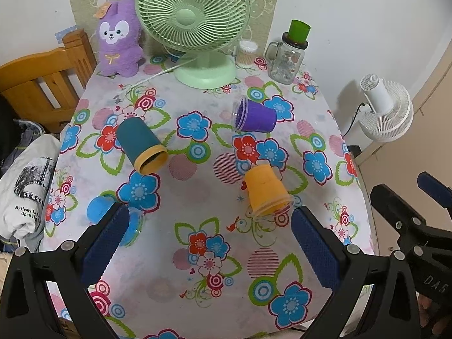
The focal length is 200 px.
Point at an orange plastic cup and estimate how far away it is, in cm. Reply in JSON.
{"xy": [266, 191], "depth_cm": 29.4}
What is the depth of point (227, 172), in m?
0.371
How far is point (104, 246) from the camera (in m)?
0.075
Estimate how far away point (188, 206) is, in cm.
33.4
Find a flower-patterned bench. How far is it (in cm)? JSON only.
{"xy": [207, 270], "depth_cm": 27.8}
